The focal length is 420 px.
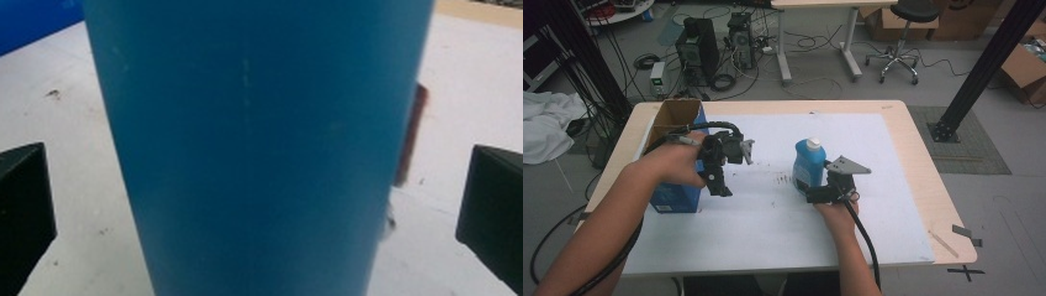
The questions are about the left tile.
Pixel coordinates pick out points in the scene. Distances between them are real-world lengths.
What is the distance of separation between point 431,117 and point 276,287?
0.665 ft

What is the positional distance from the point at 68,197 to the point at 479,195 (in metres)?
0.173

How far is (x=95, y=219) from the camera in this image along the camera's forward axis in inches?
7.30

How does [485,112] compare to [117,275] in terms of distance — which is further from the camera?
[485,112]

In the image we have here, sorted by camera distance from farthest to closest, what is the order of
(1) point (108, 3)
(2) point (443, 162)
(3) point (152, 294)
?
(2) point (443, 162) → (3) point (152, 294) → (1) point (108, 3)

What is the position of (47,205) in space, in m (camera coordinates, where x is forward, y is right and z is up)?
(0.086, -0.046, -0.012)

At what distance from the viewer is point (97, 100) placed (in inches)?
10.17

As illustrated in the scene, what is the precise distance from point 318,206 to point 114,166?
18.7 centimetres

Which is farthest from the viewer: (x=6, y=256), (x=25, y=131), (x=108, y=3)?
(x=25, y=131)

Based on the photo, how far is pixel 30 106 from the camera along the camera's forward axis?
25.4cm

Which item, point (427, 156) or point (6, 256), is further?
point (427, 156)

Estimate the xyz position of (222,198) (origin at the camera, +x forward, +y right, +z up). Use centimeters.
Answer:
(4.3, -0.4, -0.5)

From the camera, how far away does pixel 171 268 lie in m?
0.066

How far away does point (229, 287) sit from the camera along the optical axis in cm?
6.4

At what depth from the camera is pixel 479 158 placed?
0.093m

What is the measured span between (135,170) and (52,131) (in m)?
0.207

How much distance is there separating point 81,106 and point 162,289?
0.690ft

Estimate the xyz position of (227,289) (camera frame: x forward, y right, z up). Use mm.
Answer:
(64, -5, -21)

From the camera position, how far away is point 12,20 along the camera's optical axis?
11.89 inches

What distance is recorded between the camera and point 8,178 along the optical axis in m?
0.072

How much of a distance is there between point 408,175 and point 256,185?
180 millimetres

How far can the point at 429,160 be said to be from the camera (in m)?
0.215
